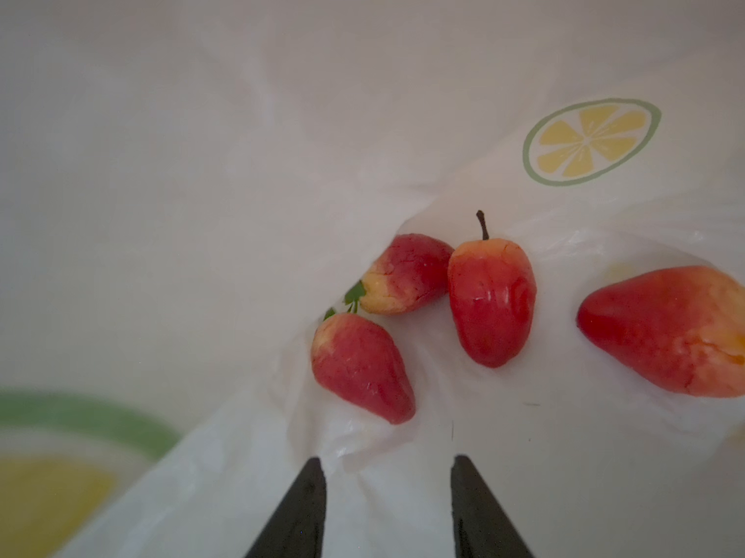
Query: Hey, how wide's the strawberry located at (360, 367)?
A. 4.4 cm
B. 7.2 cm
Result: A. 4.4 cm
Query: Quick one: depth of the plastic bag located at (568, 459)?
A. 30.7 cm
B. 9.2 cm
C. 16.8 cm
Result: C. 16.8 cm
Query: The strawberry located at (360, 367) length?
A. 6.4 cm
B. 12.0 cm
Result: A. 6.4 cm
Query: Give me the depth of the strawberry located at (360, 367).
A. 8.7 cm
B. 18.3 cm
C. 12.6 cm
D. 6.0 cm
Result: B. 18.3 cm
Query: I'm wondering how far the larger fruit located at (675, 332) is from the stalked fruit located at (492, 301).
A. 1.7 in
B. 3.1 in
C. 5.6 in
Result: B. 3.1 in
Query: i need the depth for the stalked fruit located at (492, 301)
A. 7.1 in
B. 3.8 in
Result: A. 7.1 in
